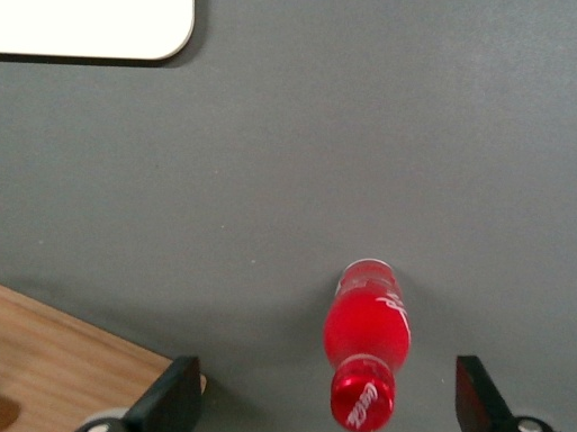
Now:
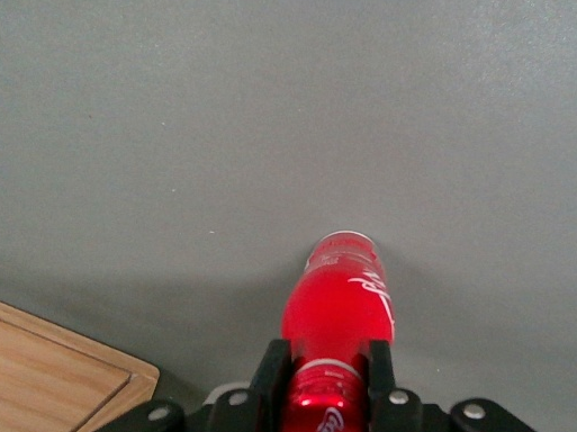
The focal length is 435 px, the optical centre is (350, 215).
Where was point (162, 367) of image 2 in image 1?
[209, 375]
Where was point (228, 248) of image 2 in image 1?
[267, 274]
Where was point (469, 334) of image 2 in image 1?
[469, 349]
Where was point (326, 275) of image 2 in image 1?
[357, 295]
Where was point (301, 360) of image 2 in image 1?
[342, 357]
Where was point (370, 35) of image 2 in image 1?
[386, 102]
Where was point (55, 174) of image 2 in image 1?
[127, 213]
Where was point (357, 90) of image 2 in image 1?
[374, 146]
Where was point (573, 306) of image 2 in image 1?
[557, 326]
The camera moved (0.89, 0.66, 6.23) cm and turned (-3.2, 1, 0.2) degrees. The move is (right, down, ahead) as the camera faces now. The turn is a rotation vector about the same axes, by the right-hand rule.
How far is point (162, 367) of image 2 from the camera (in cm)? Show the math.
Same point in image 1: (209, 375)
Lens distortion: small
Without the rotation = (209, 375) rotated by (3.2, -1, -0.2) degrees = (204, 349)
Shift in x = 204 - 162 = 42 px
Pixels from centre = 204 - 350 = -146 px
Depth = (focal length * move right - pixels from centre * move ahead) / shift = (435 * 0.89 - (-146) * 6.23) / 42 = (387.15 - (-909.58)) / 42 = 1296.73 / 42 = 30.9 cm
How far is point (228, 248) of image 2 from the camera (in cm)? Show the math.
Same point in image 1: (267, 274)
Lens distortion: small
Without the rotation = (267, 274) rotated by (3.2, -1, -0.2) degrees = (260, 250)
Shift in x = 260 - 228 = 32 px
Pixels from centre = 260 - 350 = -90 px
Depth = (focal length * move right - pixels from centre * move ahead) / shift = (435 * 0.89 - (-90) * 6.23) / 32 = (387.15 - (-560.7)) / 32 = 947.85 / 32 = 29.6 cm
